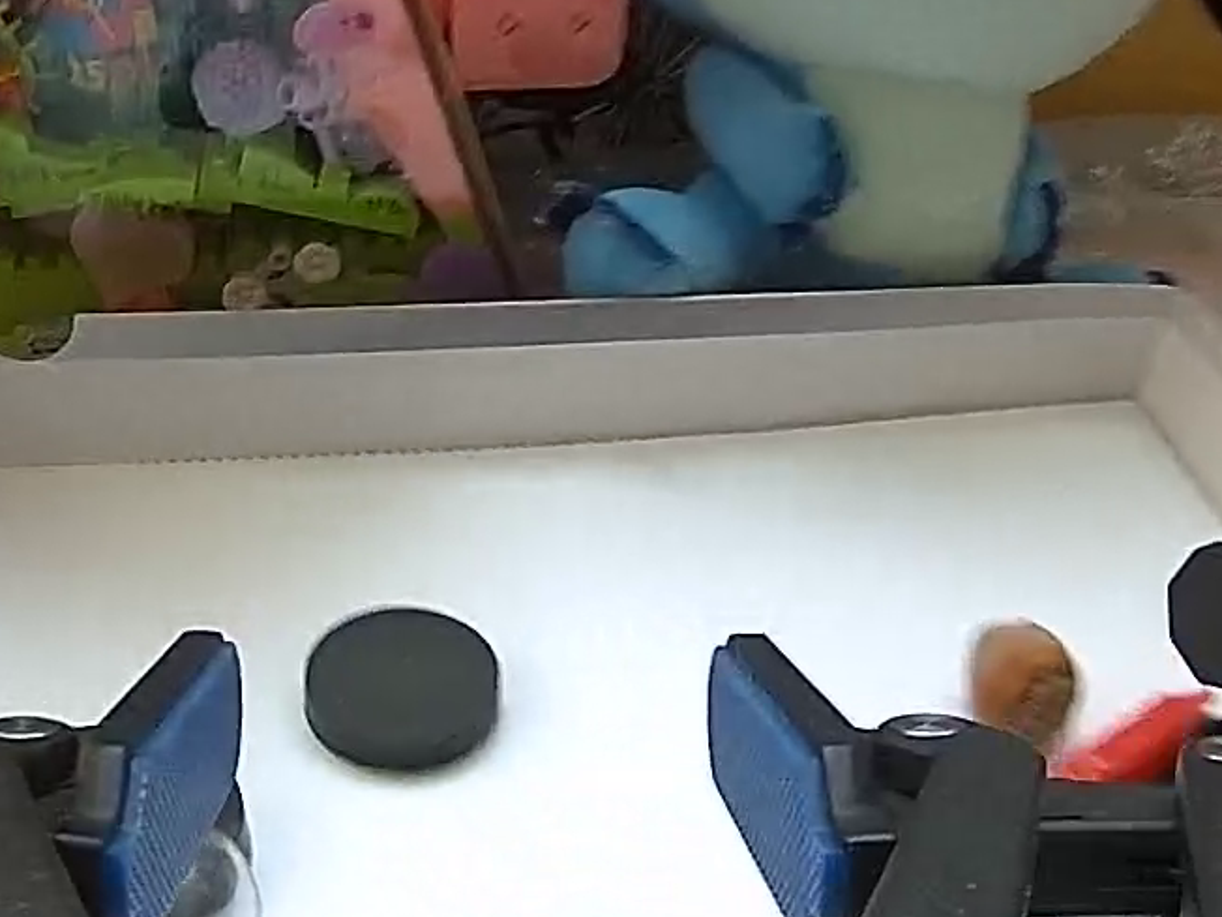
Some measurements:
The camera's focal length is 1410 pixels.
Point to a black disc.
(400, 687)
Point to the brown nut.
(1022, 668)
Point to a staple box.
staple box not visible
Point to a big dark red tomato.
not found
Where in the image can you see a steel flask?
not in the image
Find a shallow white box and give the pixel.
(1217, 392)
